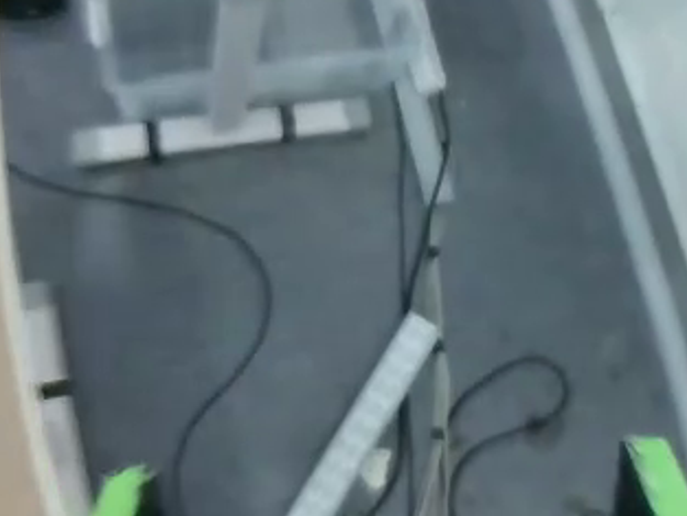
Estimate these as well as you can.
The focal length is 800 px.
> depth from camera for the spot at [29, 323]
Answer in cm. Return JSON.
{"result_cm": 113.9}
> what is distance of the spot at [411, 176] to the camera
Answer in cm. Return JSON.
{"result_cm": 135.5}
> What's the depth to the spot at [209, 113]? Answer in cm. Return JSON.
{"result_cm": 120.4}
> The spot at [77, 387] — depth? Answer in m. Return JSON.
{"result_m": 1.159}
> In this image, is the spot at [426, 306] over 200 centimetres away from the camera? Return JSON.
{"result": false}
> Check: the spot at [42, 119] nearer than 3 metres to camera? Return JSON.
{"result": true}
